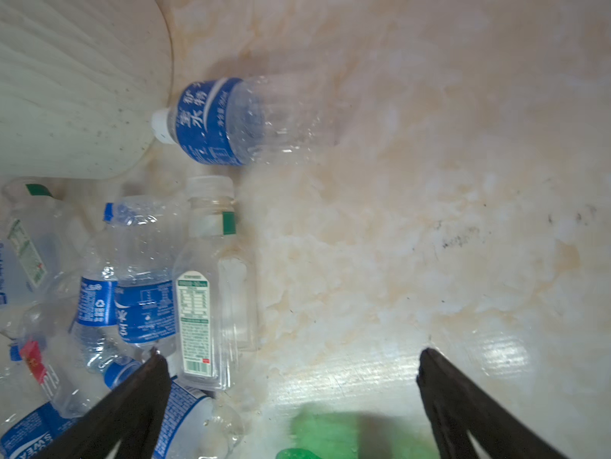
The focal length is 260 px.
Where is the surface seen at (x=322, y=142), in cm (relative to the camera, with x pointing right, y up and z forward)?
(1.4, 7.2, 22.4)

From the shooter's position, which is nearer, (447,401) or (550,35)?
(447,401)

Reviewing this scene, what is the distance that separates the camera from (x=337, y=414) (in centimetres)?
23.6

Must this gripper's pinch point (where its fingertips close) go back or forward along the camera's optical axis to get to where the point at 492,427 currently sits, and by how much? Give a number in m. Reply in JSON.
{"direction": "back", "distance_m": 0.031}

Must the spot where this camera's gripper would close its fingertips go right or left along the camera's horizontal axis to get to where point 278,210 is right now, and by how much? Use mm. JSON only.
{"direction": "left", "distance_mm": 21}

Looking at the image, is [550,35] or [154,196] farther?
[154,196]

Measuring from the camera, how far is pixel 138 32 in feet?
0.721

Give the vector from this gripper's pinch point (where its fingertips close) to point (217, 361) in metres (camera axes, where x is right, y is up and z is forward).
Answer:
(-0.063, -0.049, 0.104)

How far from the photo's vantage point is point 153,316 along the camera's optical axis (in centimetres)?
21.8

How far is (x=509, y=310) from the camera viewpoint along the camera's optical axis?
196 mm

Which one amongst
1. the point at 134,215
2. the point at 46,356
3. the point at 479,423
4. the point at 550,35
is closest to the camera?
the point at 479,423

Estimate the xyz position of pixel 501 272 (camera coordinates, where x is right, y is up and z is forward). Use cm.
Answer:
(14.1, -2.8, 19.5)

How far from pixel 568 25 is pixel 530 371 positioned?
22.1cm

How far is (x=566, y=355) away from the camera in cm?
18.9

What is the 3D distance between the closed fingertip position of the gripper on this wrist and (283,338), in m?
0.157

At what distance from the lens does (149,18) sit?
234 mm

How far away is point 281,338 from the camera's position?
0.806 ft

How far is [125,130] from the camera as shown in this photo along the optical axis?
239 mm

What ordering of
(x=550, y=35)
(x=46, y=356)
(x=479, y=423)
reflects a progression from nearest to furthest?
(x=479, y=423)
(x=550, y=35)
(x=46, y=356)

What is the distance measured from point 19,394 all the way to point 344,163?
0.566 m

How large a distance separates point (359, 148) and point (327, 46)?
88 mm

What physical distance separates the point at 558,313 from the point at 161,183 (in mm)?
359

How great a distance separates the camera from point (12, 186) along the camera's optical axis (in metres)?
0.290

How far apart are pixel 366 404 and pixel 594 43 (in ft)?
0.958

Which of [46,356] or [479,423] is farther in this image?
[46,356]

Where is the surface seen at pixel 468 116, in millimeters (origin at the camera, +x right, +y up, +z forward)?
(120, 79, 194)

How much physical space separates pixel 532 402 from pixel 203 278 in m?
0.252
